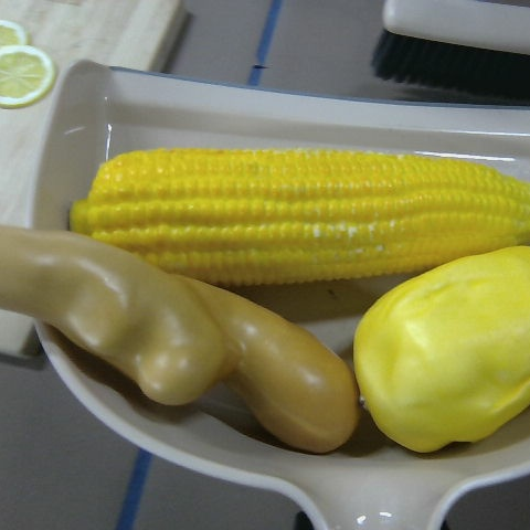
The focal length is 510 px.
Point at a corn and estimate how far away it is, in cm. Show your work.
Location: (218, 215)
Edges: (322, 149), (322, 278)
Size in pixels = 278 - 149 = 129 px
Physical size ~ 4.7 cm
Depth = focal length * physical size / size in pixels = 510 * 4.7 / 129 = 18.6 cm
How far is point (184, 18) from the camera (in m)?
0.43
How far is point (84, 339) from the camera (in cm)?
14.0
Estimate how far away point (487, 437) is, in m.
0.17
